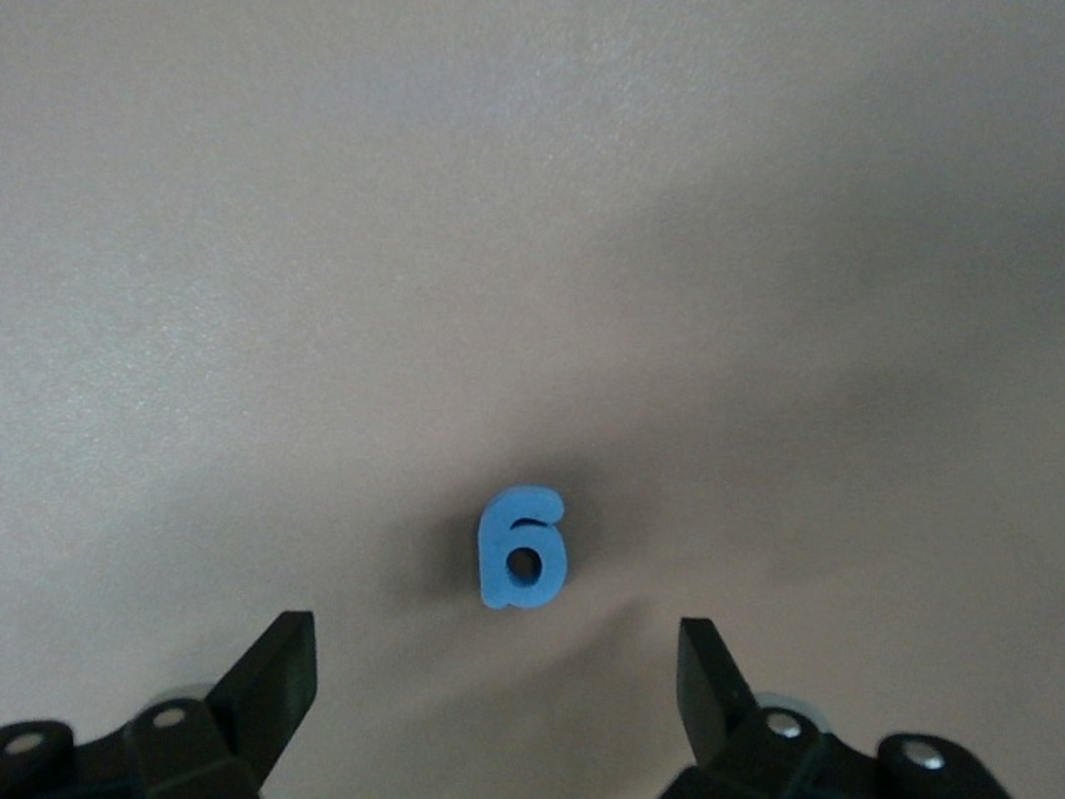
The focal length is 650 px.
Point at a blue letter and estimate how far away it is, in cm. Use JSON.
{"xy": [520, 540], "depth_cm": 17.2}
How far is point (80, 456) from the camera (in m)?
0.173
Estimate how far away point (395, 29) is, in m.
0.157
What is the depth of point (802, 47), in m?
0.160
